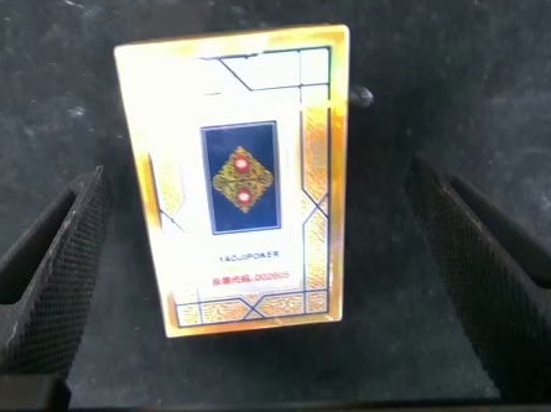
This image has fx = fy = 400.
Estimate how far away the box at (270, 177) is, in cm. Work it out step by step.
Real size ≈ 6.0 cm
Edge pixels: (140, 190), (344, 171)
Size in pixels = √((344 - 140)² + (190 - 171)²) = 205 px
Depth = focal length × real size / size in pixels = 400 × 6.0 / 205 = 11.7 cm
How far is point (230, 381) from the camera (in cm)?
16.9
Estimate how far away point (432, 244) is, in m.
0.11
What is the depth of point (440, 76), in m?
0.13
